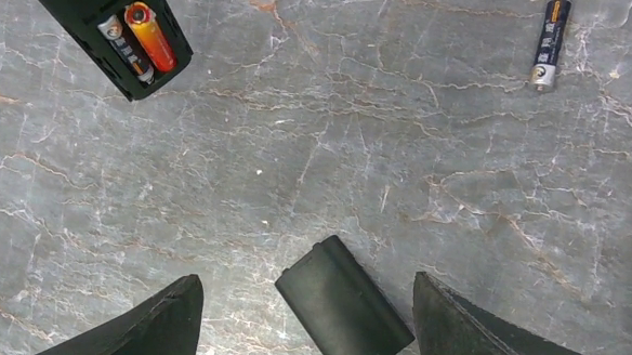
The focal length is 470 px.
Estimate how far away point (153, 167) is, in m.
0.26
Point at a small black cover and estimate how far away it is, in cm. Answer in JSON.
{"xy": [349, 318], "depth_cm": 21.5}
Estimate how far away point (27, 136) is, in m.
0.28
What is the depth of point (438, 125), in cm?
21.8
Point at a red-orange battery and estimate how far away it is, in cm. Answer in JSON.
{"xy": [139, 13], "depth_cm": 18.4}
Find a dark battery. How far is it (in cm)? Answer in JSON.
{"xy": [560, 2], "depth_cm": 19.9}
